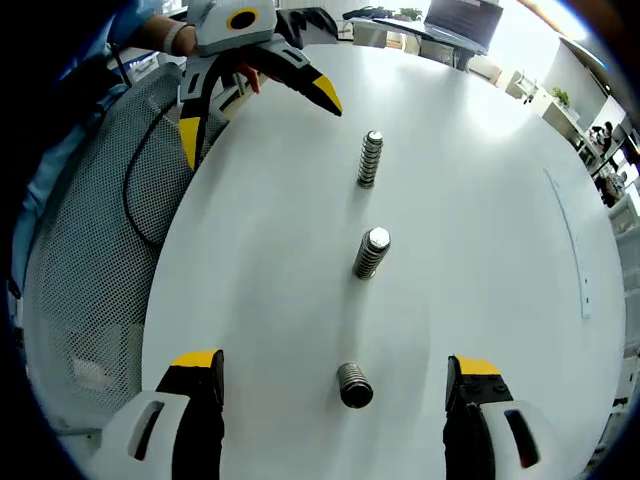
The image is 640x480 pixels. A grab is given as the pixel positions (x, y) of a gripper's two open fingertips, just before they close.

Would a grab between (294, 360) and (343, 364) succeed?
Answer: No

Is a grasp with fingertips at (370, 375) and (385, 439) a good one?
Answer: No

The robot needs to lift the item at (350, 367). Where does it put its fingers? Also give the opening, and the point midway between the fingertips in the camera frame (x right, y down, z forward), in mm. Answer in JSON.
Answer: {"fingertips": [[322, 391], [381, 369]], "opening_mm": 38, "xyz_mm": [13, 75, 110]}

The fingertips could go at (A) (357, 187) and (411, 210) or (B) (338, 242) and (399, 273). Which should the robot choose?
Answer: B

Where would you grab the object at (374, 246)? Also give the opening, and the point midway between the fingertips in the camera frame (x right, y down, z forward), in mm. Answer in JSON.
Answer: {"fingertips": [[344, 244], [394, 270]], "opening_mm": 37, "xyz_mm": [25, 2, 137]}

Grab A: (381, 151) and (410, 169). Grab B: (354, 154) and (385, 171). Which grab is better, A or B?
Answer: B

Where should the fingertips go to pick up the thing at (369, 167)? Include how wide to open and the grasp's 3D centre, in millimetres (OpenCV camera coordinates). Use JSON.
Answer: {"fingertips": [[347, 158], [391, 168]], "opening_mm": 38, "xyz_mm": [33, -78, 165]}

